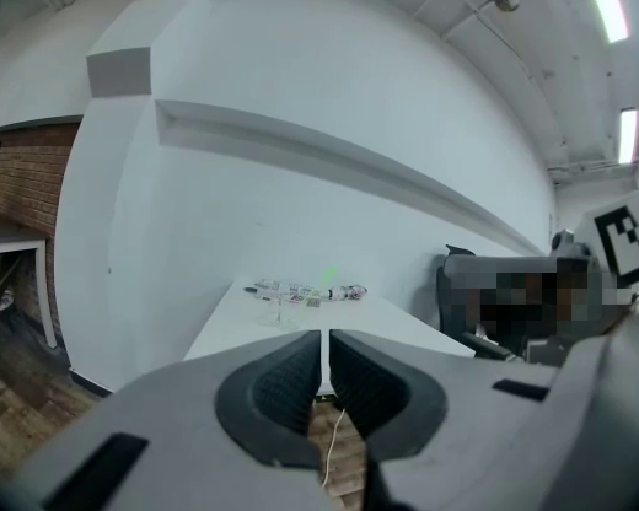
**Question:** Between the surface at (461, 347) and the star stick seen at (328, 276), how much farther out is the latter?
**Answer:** 445 millimeters

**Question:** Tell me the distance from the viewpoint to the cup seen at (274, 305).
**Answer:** 681 millimeters

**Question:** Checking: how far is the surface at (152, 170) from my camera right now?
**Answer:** 643 millimeters

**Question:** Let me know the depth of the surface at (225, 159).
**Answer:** 739 millimeters

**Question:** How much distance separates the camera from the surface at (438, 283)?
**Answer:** 978 millimeters

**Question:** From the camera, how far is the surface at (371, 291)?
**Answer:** 1047 millimeters

